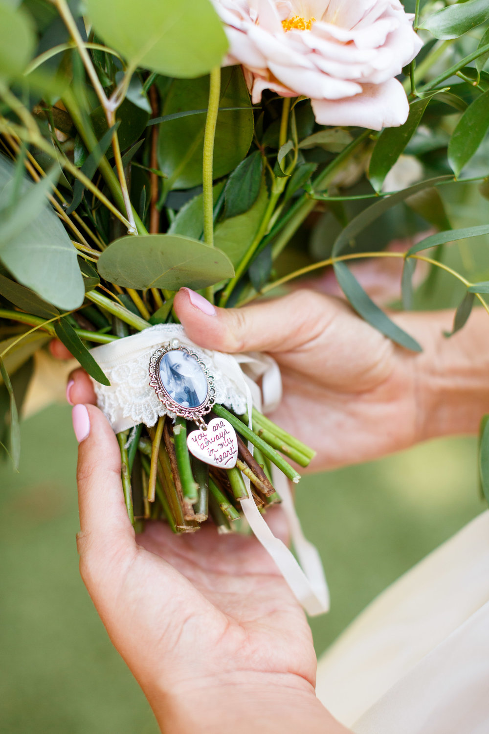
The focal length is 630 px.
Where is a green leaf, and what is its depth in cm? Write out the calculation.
Pixel: (163, 262)
Opposite edges: (98, 261), (232, 265)
Apparent size = √((232 − 98)² + (265 − 261)²) = 134 px
Actual size ≈ 4.1 cm
Distance = focal length × actual size / apparent size = 630 × 4.1 / 134 = 19.3 cm
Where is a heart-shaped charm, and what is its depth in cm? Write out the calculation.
Pixel: (215, 444)
Opposite edges: (191, 432), (237, 455)
Apparent size = √((237 − 191)² + (455 − 432)²) = 51 px
Actual size ≈ 1.8 cm
Distance = focal length × actual size / apparent size = 630 × 1.8 / 51 = 22.2 cm
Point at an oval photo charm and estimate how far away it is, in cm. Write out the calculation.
Pixel: (182, 381)
Opposite edges: (161, 347), (204, 424)
Apparent size = √((204 − 161)² + (424 − 347)²) = 88 px
Actual size ≈ 3.1 cm
Distance = focal length × actual size / apparent size = 630 × 3.1 / 88 = 22.2 cm
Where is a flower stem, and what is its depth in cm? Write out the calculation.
Pixel: (209, 163)
Opposite edges: (207, 297), (213, 68)
Apparent size = √((213 − 207)² + (297 − 68)²) = 229 px
Actual size ≈ 6.6 cm
Distance = focal length × actual size / apparent size = 630 × 6.6 / 229 = 18.2 cm
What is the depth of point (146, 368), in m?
0.227
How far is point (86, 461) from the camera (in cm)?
23.2
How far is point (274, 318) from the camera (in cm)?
26.1
